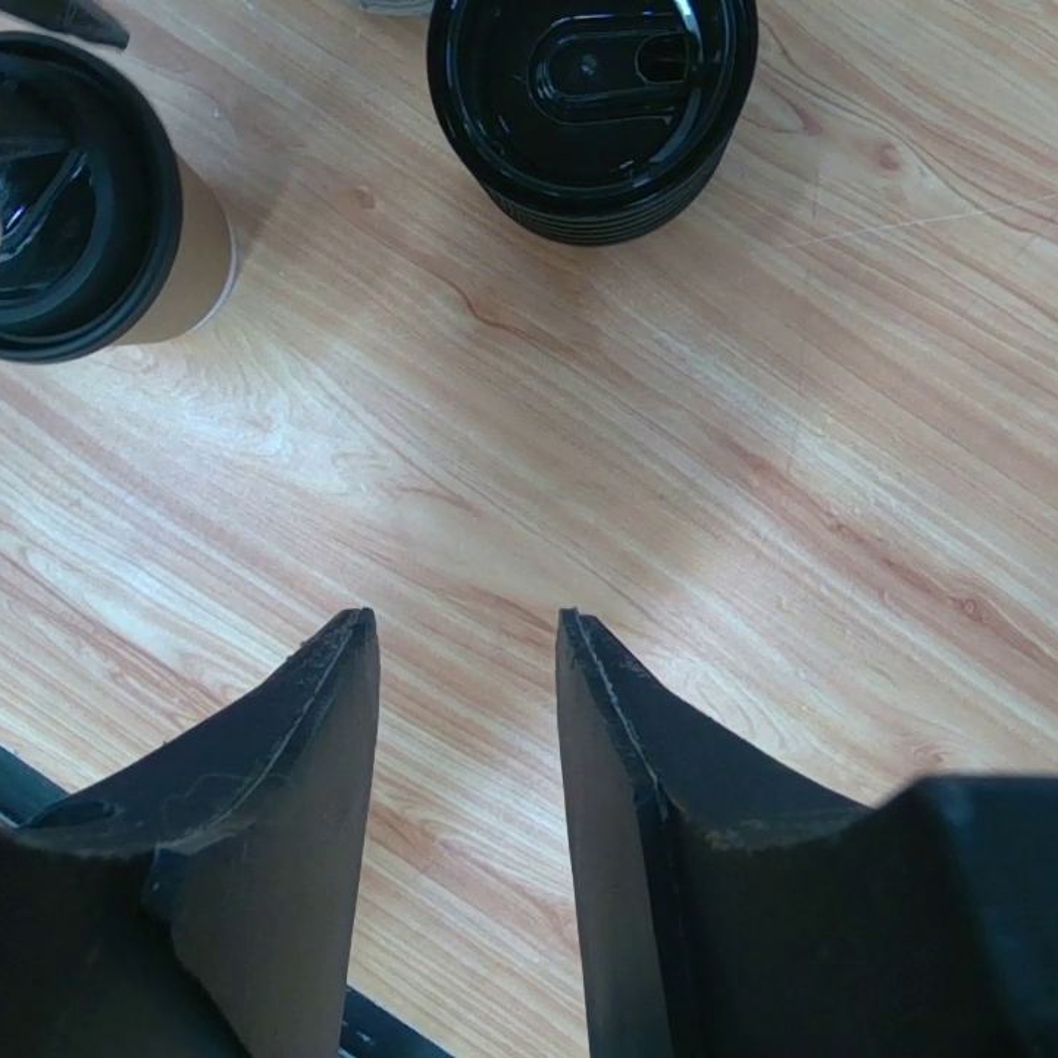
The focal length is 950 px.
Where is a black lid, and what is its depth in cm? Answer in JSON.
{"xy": [587, 85], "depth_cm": 27.5}
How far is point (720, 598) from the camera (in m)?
0.347
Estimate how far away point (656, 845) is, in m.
0.071
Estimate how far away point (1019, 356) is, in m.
0.327
